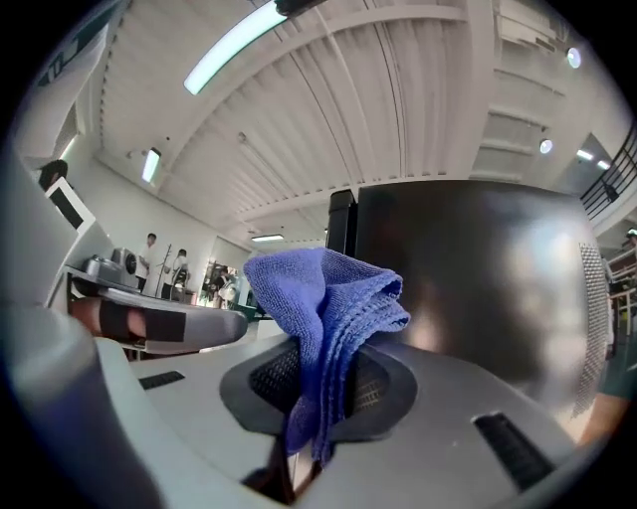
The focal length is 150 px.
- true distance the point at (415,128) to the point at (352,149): 2.6 feet
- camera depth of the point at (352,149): 5.6 feet
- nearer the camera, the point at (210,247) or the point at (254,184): the point at (254,184)
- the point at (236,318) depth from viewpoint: 0.4 feet
